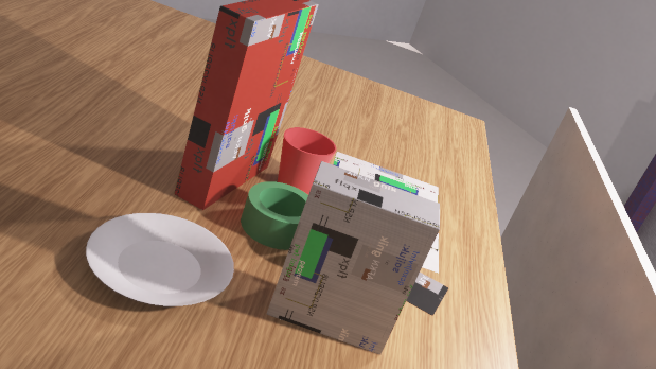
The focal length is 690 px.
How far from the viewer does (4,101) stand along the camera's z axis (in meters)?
1.120

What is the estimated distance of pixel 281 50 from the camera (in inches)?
39.86

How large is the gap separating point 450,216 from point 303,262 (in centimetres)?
49.6

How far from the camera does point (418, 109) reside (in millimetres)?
1681

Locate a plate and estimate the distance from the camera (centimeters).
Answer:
(160, 259), 90.2 centimeters

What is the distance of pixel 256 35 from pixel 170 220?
28.0cm

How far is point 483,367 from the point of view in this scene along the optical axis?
925 mm

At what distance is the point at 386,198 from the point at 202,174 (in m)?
0.323

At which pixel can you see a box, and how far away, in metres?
[354,258], 0.821 metres

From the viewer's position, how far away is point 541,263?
1.536m

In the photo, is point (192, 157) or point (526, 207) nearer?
point (192, 157)

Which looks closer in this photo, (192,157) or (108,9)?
(192,157)

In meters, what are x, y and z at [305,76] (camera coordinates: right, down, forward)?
(-0.053, -0.256, 1.633)

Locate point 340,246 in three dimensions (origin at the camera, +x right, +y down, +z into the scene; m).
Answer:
(0.015, 0.073, 0.817)

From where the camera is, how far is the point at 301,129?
3.849 feet

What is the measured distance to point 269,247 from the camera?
1005mm

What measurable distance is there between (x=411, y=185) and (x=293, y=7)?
46.4 cm

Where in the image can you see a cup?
(300, 161)

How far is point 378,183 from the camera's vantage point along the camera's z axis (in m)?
0.834

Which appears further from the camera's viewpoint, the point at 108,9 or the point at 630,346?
the point at 108,9
